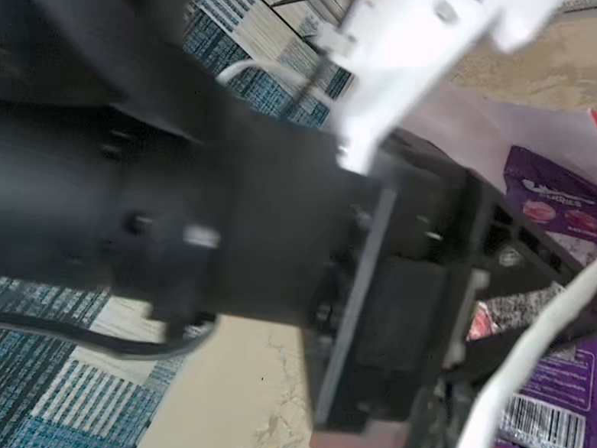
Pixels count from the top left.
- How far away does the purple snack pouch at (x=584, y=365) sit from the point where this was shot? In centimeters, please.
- 21 centimeters
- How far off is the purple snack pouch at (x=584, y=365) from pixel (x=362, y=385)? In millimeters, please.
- 127 millimeters
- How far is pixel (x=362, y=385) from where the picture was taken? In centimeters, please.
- 14 centimeters
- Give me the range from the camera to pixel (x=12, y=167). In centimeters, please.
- 13 centimeters
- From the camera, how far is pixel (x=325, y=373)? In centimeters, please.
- 14 centimeters
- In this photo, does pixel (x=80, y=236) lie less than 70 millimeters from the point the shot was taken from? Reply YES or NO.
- NO
